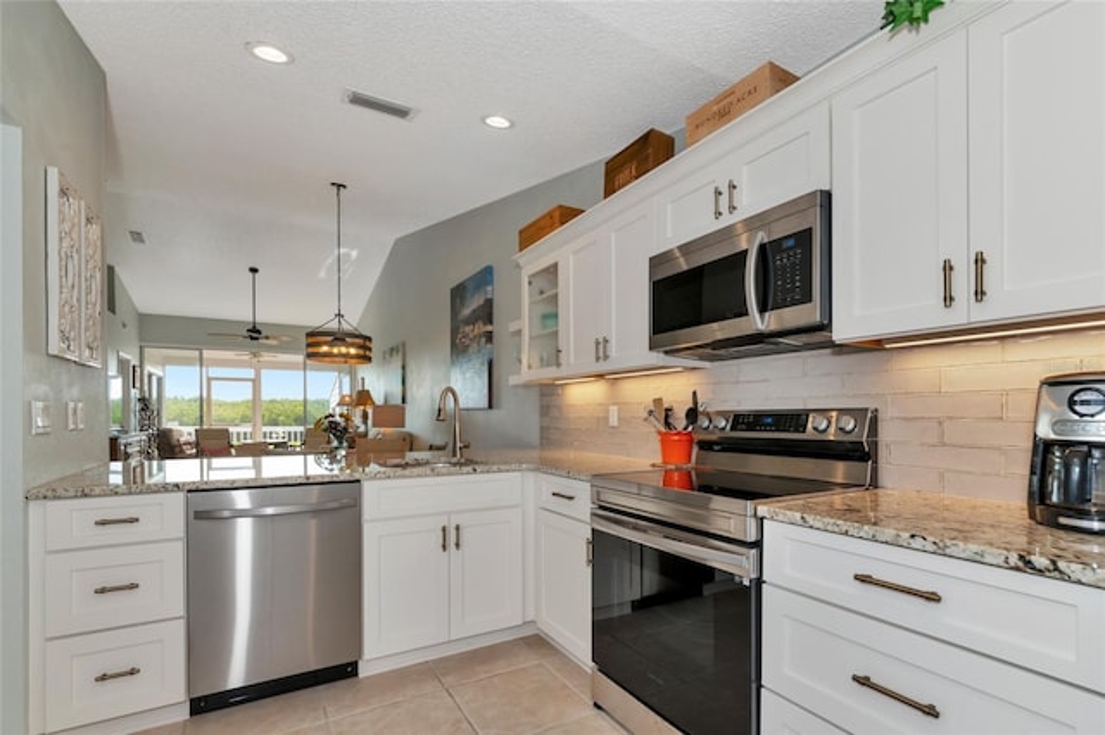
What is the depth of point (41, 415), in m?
2.020
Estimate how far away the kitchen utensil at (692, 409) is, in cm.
257.2
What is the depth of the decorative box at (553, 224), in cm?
329.3
